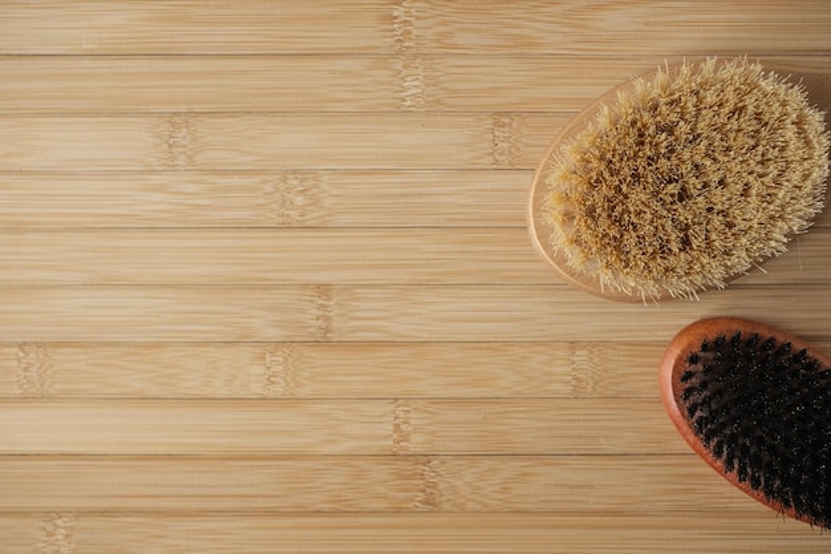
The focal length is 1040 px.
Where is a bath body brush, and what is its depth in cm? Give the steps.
Pixel: (682, 178)
Opposite edges: (536, 245), (829, 106)
Size in pixels = √((829 − 536)² + (245 − 106)²) = 324 px
True size ≈ 11.9 cm
Distance = focal length × true size / size in pixels = 1040 × 11.9 / 324 = 38.2 cm
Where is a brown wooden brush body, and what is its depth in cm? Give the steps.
Pixel: (578, 126)
Opposite edges: (532, 241), (822, 73)
Size in pixels = √((822 − 532)² + (241 − 73)²) = 335 px
True size ≈ 12.8 cm
Distance = focal length × true size / size in pixels = 1040 × 12.8 / 335 = 39.7 cm
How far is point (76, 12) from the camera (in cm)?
41.7
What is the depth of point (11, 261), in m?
0.418
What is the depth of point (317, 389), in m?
0.419
